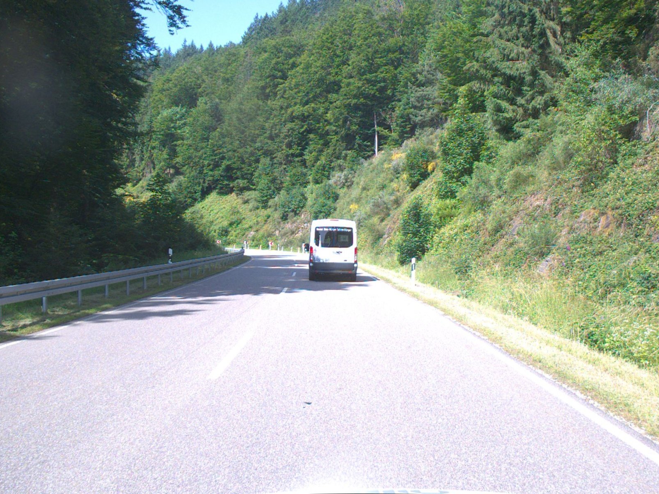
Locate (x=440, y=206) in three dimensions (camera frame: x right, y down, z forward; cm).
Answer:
(731, -254, 4363)

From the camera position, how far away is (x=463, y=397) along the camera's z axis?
6815 millimetres

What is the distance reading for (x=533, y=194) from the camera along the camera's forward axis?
28044 millimetres

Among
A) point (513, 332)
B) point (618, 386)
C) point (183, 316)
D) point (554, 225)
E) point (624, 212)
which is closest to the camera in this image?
point (618, 386)

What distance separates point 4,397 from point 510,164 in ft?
107

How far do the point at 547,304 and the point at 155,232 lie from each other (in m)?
39.7

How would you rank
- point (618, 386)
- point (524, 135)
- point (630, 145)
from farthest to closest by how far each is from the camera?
1. point (524, 135)
2. point (630, 145)
3. point (618, 386)

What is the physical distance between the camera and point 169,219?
1969 inches

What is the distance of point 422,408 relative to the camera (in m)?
6.27

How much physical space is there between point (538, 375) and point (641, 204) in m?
13.1

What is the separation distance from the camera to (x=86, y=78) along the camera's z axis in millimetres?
21017

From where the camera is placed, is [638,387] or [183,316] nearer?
[638,387]

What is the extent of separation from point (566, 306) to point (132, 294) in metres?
12.9

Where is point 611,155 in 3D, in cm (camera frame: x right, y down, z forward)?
(961, -298, 2228)

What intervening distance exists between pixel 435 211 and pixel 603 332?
33.0 metres

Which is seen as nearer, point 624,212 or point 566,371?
point 566,371

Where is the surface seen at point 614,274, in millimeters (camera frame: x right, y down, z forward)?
(6938, 632, 15901)

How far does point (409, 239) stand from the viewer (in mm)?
38780

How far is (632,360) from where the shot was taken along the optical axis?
9378 mm

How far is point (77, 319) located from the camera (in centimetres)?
1415

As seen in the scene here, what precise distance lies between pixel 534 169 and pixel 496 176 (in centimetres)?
835

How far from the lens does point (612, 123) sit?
24.6 m
